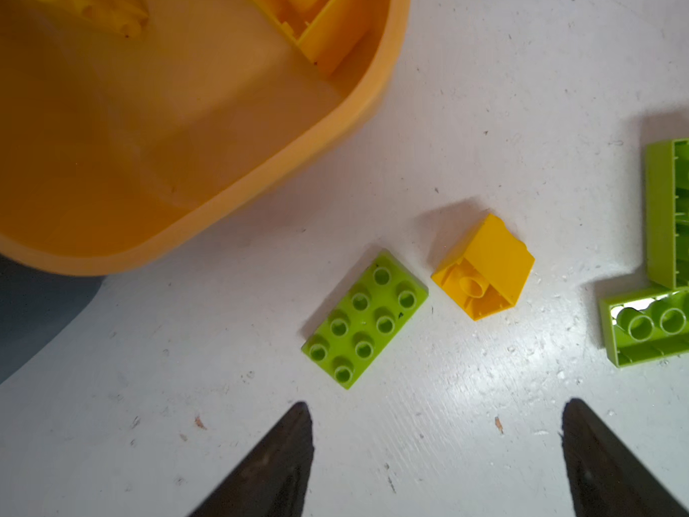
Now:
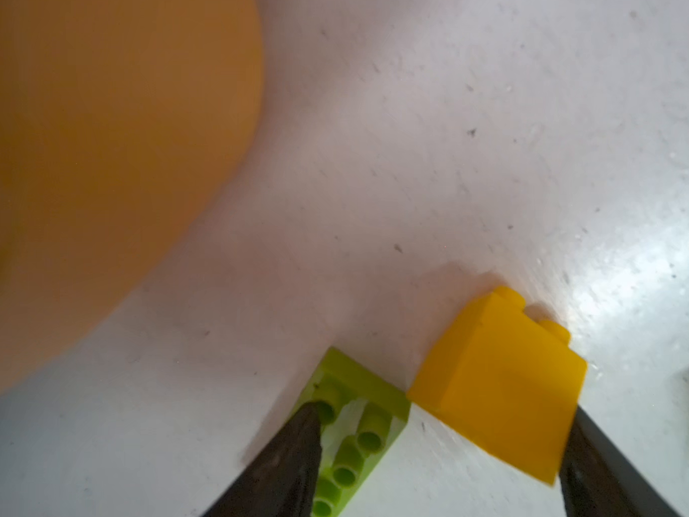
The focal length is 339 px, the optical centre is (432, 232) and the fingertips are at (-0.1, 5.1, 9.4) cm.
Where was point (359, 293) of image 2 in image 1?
[408, 214]
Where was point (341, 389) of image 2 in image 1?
[391, 268]
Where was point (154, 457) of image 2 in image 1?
[234, 324]
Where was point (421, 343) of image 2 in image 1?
[439, 251]
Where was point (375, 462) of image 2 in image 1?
[407, 317]
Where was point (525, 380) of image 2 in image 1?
[504, 256]
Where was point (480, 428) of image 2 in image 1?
[483, 272]
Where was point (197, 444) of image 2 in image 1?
[270, 315]
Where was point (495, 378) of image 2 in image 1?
[489, 251]
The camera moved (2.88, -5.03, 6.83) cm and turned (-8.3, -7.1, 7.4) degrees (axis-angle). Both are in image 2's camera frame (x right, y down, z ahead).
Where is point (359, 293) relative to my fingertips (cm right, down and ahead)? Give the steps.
Same point in image 1: (408, 214)
Lens distortion: small
Without the rotation = (408, 214) rotated by (8.3, 7.1, -7.4) degrees = (445, 165)
Disparity in y = 165 - 293 = -128 px
Pixels from centre = 165 - 232 = -67 px
Depth = (focal length · move down - pixels from centre · move ahead) / disparity = (339 · (-5.03) - (-67) · 6.83) / (-128) = (-1705.17 - (-457.61)) / (-128) = -1247.56 / (-128) = 9.7 cm
Right of the camera = (x - centre x) · depth / focal length = (359 - 432) · 9.7 / 339 = -2.1 cm
Down from the camera = (y - centre y) · depth / focal length = (293 - 232) · 9.7 / 339 = 1.7 cm
Offset = (right, down, depth) - fingertips = (-2.1, 1.7, 9.7) - (-0.1, 5.1, 9.4) = (-2.0, -3.4, 0.3) cm
Would closing now pinch that exact spot? no
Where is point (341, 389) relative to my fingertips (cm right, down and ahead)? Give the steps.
Same point in image 1: (391, 268)
Lens distortion: small
Without the rotation = (391, 268) rotated by (8.3, 7.1, -7.4) degrees = (435, 221)
Disparity in y = 221 - 389 = -168 px
Pixels from centre = 221 - 232 = -11 px
Depth = (focal length · move down - pixels from centre · move ahead) / disparity = (339 · (-5.03) - (-11) · 6.83) / (-168) = (-1705.17 - (-75.13)) / (-168) = -1630.04 / (-168) = 9.7 cm
Right of the camera ≈ -2.6 cm
Down from the camera ≈ 4.2 cm
Offset = (right, down, depth) - fingertips = (-2.6, 4.2, 9.7) - (-0.1, 5.1, 9.4) = (-2.5, -0.9, 0.3) cm
Would closing now pinch that exact spot? maybe
